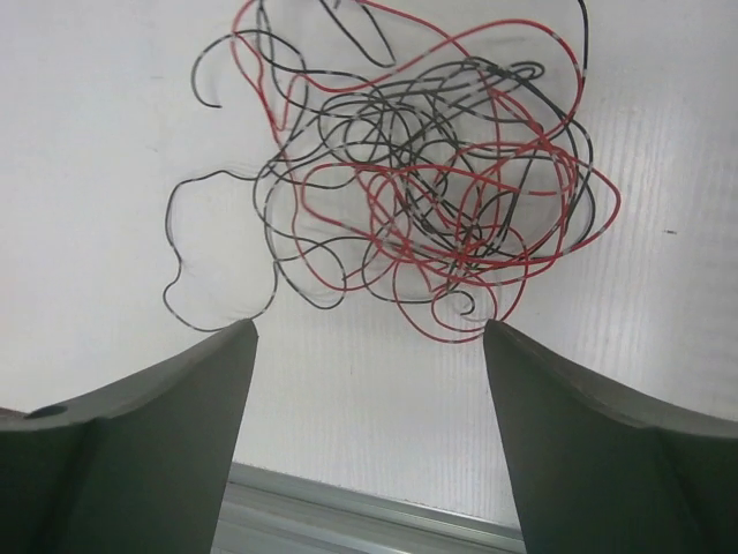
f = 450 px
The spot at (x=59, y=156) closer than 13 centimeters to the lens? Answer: No
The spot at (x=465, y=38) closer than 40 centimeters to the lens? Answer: Yes
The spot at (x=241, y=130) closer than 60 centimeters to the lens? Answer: Yes
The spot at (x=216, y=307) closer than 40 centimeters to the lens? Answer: Yes
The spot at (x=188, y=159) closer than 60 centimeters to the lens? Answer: Yes
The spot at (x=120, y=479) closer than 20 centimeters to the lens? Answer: Yes
